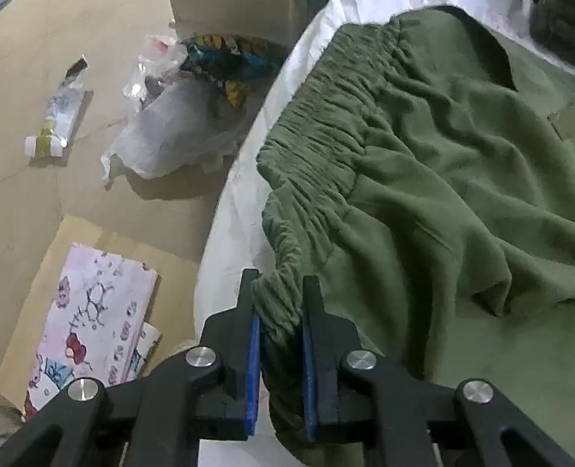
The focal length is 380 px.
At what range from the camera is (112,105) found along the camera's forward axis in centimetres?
83.8

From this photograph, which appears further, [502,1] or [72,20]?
[72,20]

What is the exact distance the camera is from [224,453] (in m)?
0.169

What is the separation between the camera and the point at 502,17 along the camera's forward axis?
328 millimetres

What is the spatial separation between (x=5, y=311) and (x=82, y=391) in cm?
82.1

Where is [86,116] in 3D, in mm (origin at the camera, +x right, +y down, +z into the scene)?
(-505, -282, 826)

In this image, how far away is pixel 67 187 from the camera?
75.4cm

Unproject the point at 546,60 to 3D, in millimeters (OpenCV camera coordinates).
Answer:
(272, -169, 297)

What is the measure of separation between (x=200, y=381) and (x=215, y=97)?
72.0 cm

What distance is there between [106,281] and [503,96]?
57.0cm

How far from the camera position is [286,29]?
26.94 inches

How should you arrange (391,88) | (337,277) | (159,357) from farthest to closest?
(159,357) → (391,88) → (337,277)

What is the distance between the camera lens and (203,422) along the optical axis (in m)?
0.071

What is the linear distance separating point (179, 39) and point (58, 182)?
1.450ft

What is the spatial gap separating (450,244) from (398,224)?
0.029m

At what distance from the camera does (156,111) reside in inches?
27.69

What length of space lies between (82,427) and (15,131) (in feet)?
3.520

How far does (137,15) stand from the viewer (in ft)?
3.216

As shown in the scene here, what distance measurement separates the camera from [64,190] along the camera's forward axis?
75.0 cm

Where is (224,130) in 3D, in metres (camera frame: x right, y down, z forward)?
(-0.126, -0.204, 0.730)

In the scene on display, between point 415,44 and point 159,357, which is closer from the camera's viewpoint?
point 415,44

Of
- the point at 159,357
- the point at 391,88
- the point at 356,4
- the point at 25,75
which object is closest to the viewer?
the point at 391,88

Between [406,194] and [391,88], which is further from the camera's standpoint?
[391,88]
